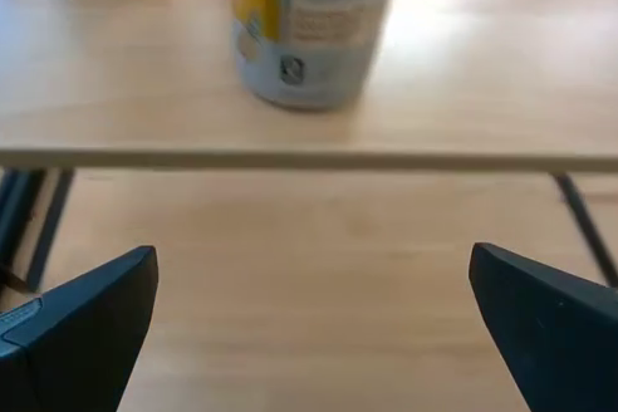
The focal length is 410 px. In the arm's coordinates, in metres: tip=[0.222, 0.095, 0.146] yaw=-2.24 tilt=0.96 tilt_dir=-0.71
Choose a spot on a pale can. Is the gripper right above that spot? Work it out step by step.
Pale can: at (304, 29)
Going straight down, the gripper lands at: (278, 380)
Offset right in the picture ≈ -0.003 m
Offset up in the picture ≈ 0.067 m
Picture right, in the arm's axes = (cos(yaw), sin(yaw)) = (cos(-2.24), sin(-2.24)) = (-0.620, -0.784)
Picture up, in the arm's axes = (-sin(yaw), cos(yaw)) = (0.784, -0.620)
Move = offset right · picture right + offset up · picture up = -0.003 · (-0.620, -0.784) + 0.067 · (0.784, -0.620) = (0.054, -0.039) m
Goal = tip + move = (0.222, 0.095) + (0.054, -0.039) = (0.276, 0.056) m
Length of the move = √(0.054² + (-0.039)²) = 0.067 m
Lined up (within 0.02 m)? 0.067 ≥ 0.02, so no
